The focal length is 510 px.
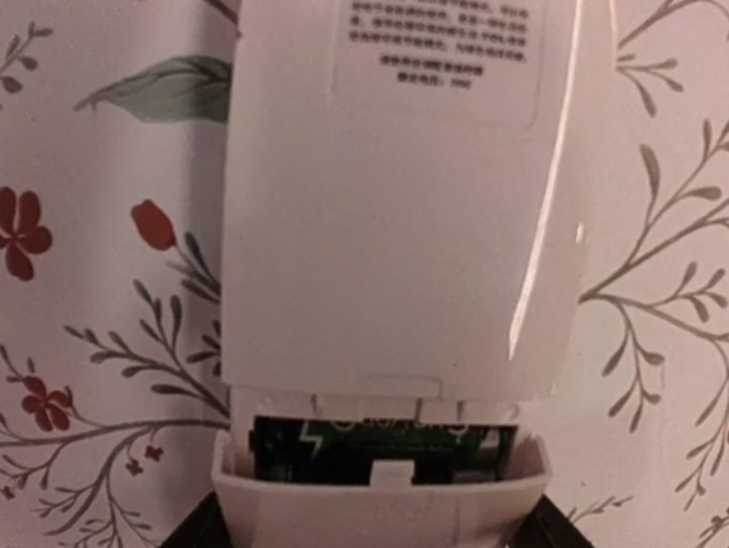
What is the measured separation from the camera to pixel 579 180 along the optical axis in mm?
70

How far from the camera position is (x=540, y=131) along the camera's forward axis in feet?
0.22

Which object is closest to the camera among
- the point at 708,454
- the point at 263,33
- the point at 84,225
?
the point at 263,33

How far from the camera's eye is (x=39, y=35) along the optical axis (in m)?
0.07

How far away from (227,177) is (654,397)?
10.0 cm

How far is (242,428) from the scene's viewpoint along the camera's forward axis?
82 mm

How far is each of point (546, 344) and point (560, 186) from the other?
0.03m

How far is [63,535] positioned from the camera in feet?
0.32

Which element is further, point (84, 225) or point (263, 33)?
point (84, 225)

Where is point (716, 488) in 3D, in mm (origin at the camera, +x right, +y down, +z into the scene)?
(98, 61, 112)

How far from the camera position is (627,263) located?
0.303 ft

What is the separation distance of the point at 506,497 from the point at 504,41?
2.92 inches

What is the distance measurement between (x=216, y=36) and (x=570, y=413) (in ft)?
0.33

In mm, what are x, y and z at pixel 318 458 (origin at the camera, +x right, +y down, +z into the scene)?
(-8, 33, 86)

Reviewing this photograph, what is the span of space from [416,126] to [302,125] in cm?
1.5

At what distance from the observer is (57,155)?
0.08 meters

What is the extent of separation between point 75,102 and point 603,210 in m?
0.10

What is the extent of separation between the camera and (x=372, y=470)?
8.3 cm

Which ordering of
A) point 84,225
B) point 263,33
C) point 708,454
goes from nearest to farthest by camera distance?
point 263,33
point 84,225
point 708,454

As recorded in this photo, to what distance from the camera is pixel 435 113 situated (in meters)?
0.06

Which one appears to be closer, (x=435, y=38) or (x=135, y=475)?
(x=435, y=38)

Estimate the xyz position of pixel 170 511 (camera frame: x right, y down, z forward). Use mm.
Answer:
(-42, 52, 98)
